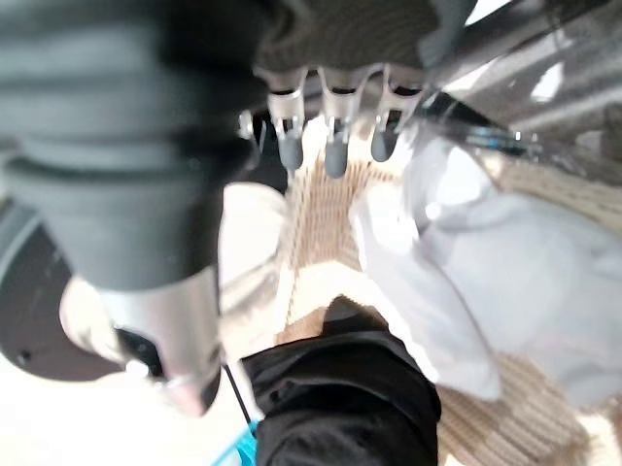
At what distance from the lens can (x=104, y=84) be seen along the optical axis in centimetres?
4.3

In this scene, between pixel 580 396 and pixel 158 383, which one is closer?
pixel 158 383

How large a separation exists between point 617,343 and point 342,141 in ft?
0.817

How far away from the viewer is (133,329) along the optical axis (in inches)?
2.94

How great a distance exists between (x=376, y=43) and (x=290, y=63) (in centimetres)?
2.3

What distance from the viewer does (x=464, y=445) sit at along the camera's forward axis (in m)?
0.337

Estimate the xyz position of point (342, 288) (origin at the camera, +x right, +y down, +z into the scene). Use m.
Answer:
(0.063, 0.056, 0.415)

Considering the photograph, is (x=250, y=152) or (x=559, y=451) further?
(x=559, y=451)

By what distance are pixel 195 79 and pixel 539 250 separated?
0.283 m

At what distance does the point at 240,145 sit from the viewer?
0.061 m

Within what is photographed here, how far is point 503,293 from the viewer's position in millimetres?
252

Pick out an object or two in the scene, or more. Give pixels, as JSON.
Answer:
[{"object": "white garment", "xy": [506, 281]}]

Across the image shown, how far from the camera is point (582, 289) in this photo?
22.6cm

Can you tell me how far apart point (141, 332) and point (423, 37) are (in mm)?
105

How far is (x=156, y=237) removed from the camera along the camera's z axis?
2.41 inches

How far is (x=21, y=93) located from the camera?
4.3 centimetres

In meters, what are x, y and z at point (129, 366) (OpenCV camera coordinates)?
(-0.043, 0.031, 0.080)

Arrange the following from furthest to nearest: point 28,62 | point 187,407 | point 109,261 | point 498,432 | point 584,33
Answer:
point 498,432, point 584,33, point 187,407, point 109,261, point 28,62
